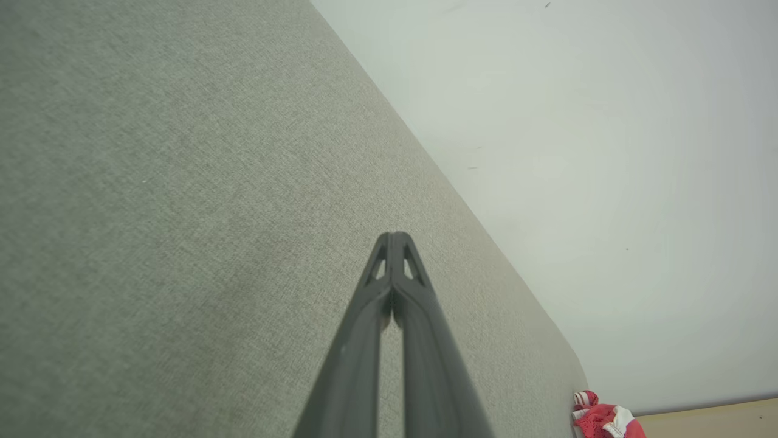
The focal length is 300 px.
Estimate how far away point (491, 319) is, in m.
0.314
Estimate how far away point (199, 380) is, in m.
0.117
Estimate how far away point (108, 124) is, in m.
0.125
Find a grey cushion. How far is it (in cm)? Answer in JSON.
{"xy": [217, 163], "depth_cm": 15.5}
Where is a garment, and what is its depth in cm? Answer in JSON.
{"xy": [603, 420], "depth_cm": 38.1}
